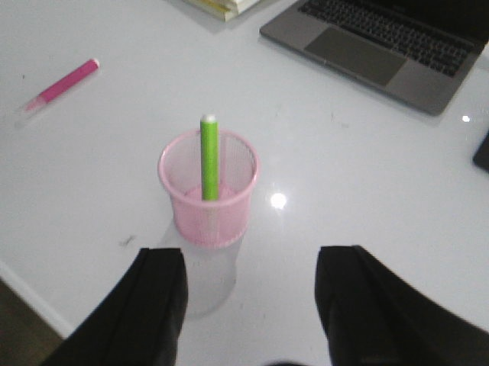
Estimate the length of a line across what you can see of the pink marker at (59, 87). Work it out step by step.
True span ≈ 12.9 cm
Endpoints: (18, 117), (97, 60)
Span in pixels = √((97 − 18)² + (117 − 60)²) = 97 px
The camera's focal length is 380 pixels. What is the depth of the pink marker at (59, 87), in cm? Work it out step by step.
Distance = focal length × true span / span in pixels = 380 × 12.9 / 97 = 50.5 cm
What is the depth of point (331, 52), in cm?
57.7
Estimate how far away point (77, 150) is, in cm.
45.6
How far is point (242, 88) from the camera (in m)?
0.534
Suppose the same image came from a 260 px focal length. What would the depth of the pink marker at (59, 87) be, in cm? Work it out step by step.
Distance = focal length × true span / span in pixels = 260 × 12.9 / 97 = 34.6 cm
